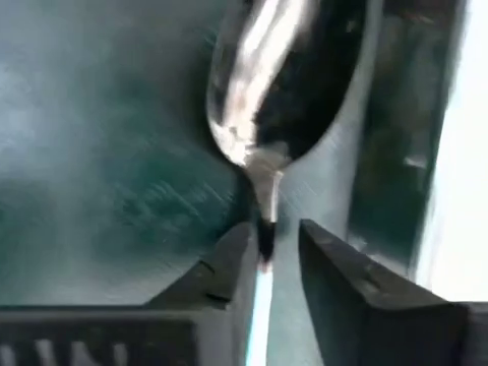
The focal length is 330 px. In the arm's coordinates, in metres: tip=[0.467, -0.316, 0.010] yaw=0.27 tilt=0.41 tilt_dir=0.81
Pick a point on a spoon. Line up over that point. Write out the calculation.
Spoon: at (268, 86)
Going straight down, the gripper lands at: (282, 238)
Offset right in the picture ≈ -0.009 m
Offset up in the picture ≈ 0.047 m
Picture right, in the arm's axes = (cos(yaw), sin(yaw)) = (cos(0.27), sin(0.27)) = (0.964, 0.267)
Picture up, in the arm's axes = (-sin(yaw), cos(yaw)) = (-0.267, 0.964)
Move = offset right × picture right + offset up × picture up = -0.009 × (0.964, 0.267) + 0.047 × (-0.267, 0.964) = (-0.021, 0.043) m
Target = tip + move = (0.467, -0.316) + (-0.021, 0.043) = (0.446, -0.273) m
Length of the move = √((-0.021)² + 0.043²) = 0.048 m
Already lined up (within 0.02 m)? 0.048 ≥ 0.02, so no
